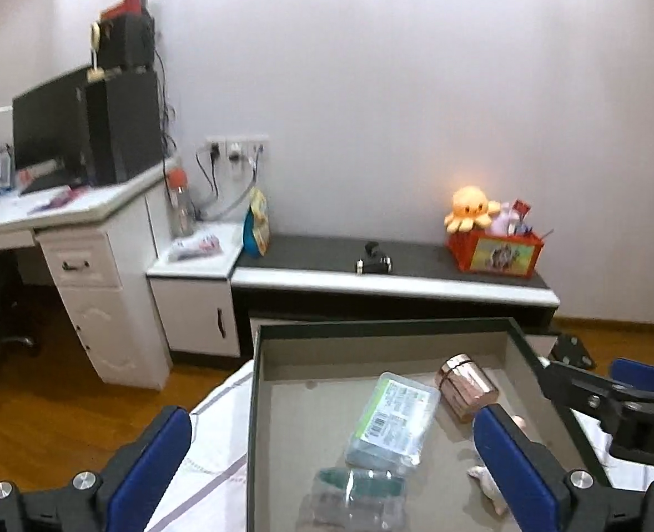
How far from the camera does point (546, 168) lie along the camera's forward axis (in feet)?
3.881

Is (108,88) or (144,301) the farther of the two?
(144,301)

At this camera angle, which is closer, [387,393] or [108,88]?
[387,393]

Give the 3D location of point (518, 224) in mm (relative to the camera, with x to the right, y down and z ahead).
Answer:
(767, -185, 1220)

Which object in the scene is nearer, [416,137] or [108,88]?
[108,88]

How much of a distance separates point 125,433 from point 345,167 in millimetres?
1250

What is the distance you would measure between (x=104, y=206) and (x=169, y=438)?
92.8 centimetres

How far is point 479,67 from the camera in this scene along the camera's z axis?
1024 mm

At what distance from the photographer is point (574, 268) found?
1.391 m

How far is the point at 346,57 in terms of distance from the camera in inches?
41.23

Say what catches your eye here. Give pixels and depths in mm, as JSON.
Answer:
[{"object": "tray", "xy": [382, 328], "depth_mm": 335}, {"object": "case", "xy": [390, 421], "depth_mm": 254}]

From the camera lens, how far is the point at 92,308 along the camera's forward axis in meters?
0.922

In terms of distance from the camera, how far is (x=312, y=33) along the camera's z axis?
3.293ft

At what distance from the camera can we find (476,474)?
0.228 m

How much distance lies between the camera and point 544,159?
1.167 metres

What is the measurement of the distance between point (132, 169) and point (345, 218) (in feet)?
2.676

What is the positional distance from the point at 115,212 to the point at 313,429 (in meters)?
0.893

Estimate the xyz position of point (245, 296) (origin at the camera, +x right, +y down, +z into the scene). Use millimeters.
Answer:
(-267, 94, 1092)
